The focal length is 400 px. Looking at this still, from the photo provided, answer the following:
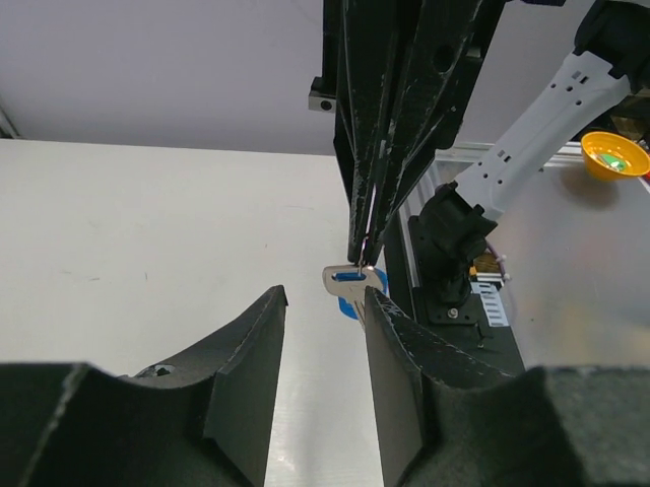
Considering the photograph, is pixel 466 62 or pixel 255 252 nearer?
pixel 466 62

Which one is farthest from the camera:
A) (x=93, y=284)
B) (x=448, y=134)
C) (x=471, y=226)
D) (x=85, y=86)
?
(x=85, y=86)

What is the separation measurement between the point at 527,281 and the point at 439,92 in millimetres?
547

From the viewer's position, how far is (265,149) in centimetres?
82.2

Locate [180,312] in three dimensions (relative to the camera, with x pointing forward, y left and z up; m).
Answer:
(0.530, 0.196, -0.084)

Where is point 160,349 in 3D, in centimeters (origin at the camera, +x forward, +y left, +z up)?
(49.7, 20.9, -12.5)

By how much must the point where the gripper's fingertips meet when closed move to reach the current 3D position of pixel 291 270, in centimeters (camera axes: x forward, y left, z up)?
(43.8, 5.1, -1.3)

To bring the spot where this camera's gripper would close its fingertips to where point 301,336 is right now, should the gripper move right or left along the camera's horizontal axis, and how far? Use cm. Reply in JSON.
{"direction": "left", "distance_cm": 3.3}

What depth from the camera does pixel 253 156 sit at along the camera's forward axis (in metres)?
0.736

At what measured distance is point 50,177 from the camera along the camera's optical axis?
26.09 inches

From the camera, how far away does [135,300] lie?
53.4 cm

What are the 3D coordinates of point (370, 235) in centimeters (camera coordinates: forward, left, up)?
(16.5, -1.8, 0.6)

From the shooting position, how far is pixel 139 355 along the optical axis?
0.489m

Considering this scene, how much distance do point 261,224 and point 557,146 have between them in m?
0.418

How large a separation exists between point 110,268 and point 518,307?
592 mm

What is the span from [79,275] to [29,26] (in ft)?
1.354

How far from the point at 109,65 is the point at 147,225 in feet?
0.983

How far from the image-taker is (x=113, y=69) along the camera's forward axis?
679 mm

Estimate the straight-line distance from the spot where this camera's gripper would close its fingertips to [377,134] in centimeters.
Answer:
6.6

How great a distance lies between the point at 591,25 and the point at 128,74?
68.3cm

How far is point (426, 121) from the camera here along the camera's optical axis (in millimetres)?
152

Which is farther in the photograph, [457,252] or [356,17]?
[457,252]

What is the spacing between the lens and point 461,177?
49.6cm

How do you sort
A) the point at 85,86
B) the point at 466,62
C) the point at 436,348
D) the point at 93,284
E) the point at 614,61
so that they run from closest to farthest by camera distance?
the point at 436,348
the point at 466,62
the point at 614,61
the point at 93,284
the point at 85,86

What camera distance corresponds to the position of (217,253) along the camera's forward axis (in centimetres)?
59.5

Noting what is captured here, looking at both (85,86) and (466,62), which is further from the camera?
(85,86)

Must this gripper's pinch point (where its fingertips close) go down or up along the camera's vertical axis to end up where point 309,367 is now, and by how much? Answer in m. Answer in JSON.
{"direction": "down", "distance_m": 0.131}
